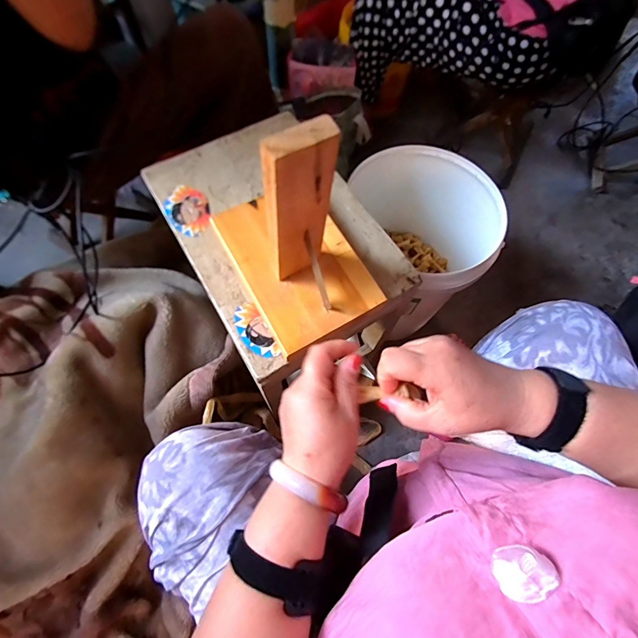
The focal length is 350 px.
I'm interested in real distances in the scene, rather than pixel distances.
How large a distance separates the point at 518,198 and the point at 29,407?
1.281 metres

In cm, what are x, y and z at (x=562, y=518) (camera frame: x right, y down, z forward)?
(15.4, 12.6, 22.2)

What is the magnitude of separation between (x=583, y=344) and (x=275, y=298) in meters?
0.353

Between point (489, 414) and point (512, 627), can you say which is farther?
point (489, 414)

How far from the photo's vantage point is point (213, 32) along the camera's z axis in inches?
23.34

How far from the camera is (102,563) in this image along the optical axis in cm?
53.6

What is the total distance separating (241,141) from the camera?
53.8 centimetres

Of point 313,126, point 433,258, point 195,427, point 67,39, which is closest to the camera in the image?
point 313,126

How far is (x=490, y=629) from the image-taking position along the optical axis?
181mm

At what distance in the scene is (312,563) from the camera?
0.267 metres

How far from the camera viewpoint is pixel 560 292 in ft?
3.114

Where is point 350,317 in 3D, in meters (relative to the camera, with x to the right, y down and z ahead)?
(0.037, -0.001, 0.410)

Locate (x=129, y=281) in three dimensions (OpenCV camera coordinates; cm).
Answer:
(-37.7, -7.6, 69.8)

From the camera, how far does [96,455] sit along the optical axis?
54.6 cm

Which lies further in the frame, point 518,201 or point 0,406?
point 518,201

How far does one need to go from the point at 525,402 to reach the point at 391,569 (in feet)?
0.525

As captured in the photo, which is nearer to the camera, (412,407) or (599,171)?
(412,407)

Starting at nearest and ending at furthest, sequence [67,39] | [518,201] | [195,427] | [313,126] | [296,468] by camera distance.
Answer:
[313,126], [296,468], [195,427], [67,39], [518,201]

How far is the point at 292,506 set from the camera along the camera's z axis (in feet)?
0.878

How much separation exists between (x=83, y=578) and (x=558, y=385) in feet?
2.303

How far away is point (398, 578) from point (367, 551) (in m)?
0.082

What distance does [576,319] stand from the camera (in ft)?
1.342

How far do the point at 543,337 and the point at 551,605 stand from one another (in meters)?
0.305
